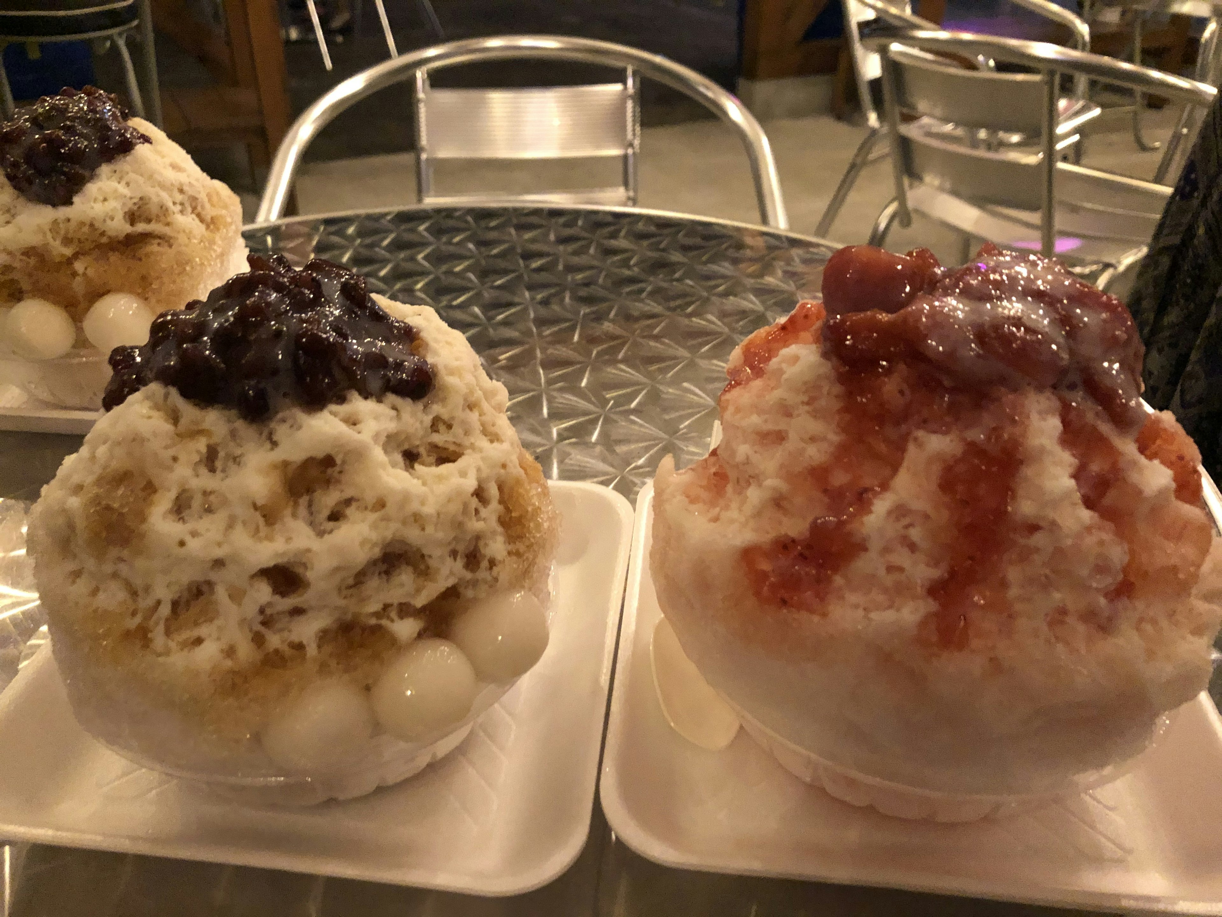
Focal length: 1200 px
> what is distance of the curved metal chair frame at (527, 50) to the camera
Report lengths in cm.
126
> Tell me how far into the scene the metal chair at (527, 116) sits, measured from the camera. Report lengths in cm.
131
